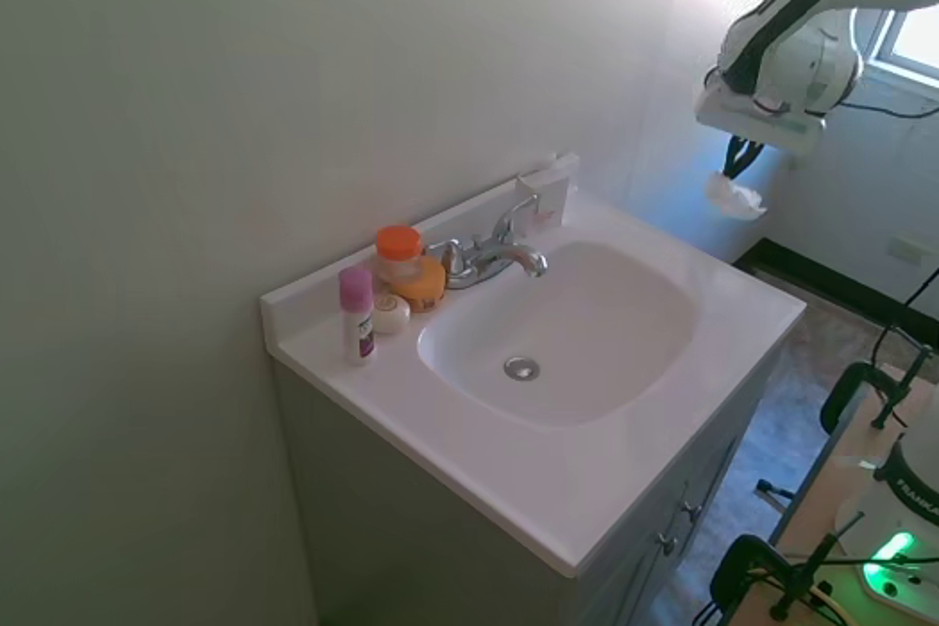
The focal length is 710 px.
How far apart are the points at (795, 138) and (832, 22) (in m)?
0.219
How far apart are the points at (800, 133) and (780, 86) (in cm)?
20.7
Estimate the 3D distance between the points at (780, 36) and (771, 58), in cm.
4.2
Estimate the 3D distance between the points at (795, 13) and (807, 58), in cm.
10.6
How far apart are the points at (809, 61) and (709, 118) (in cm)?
22.9
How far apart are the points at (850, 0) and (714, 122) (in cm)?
36.0
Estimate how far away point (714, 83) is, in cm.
105.5
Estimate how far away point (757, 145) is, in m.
1.129
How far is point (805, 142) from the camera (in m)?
1.098
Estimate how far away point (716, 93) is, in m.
1.063
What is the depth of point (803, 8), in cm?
77.9
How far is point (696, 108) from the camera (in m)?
1.091
